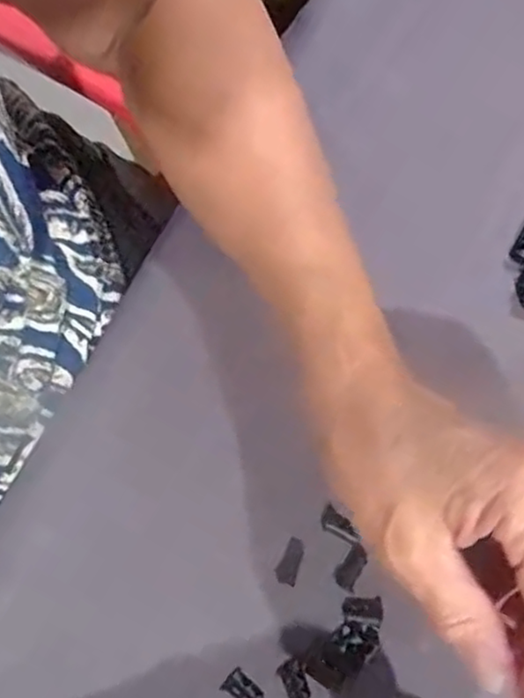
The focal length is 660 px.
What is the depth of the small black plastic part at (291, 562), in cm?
28.9
